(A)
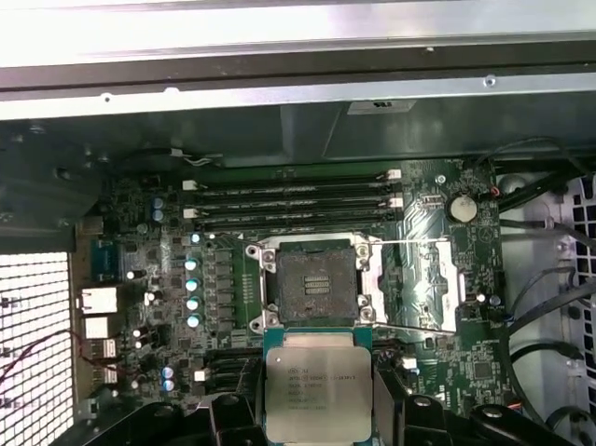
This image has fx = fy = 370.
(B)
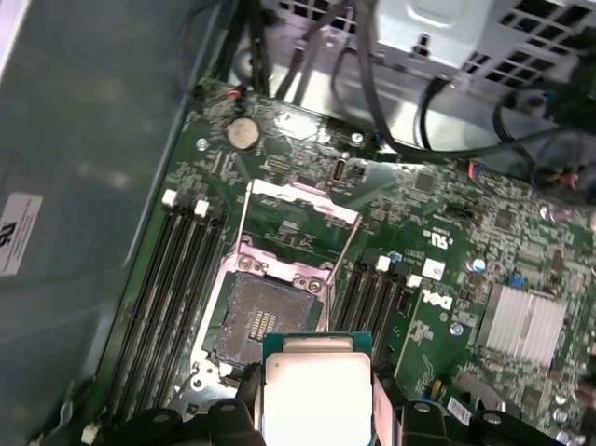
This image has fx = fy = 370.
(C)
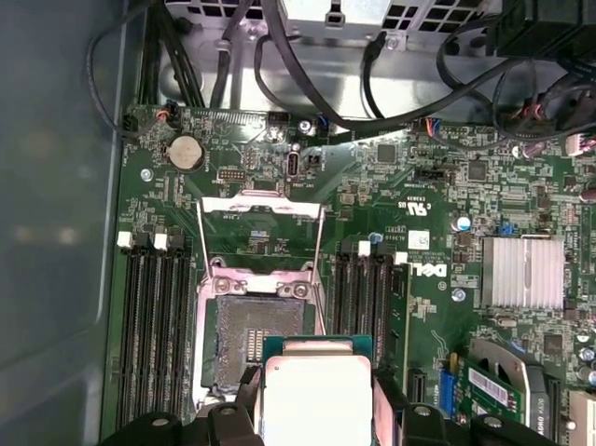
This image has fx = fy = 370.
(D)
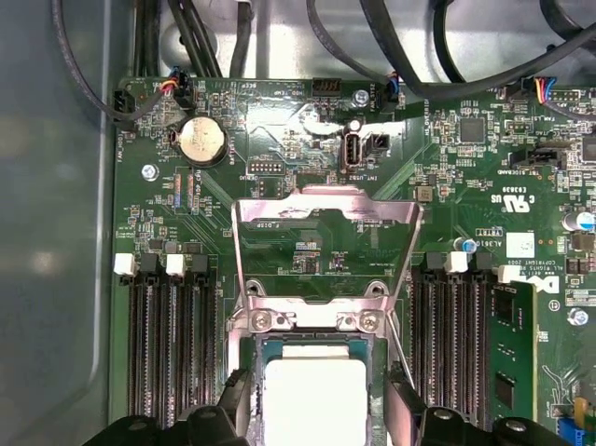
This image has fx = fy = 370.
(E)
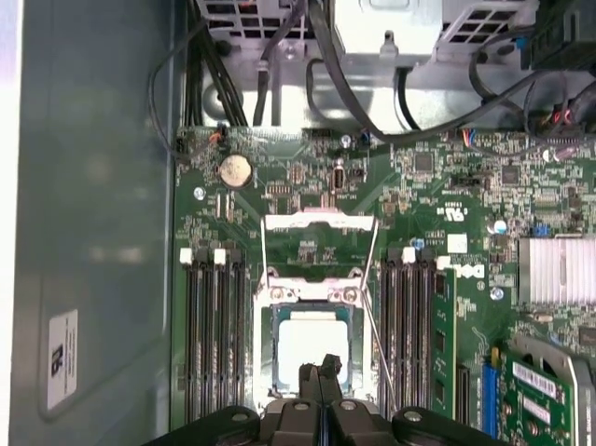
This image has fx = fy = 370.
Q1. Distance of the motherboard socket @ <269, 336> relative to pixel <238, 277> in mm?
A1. 43 mm

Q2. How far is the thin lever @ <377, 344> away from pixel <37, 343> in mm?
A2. 187 mm

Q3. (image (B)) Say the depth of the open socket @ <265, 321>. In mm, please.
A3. 234 mm

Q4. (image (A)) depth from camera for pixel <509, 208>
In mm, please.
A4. 295 mm

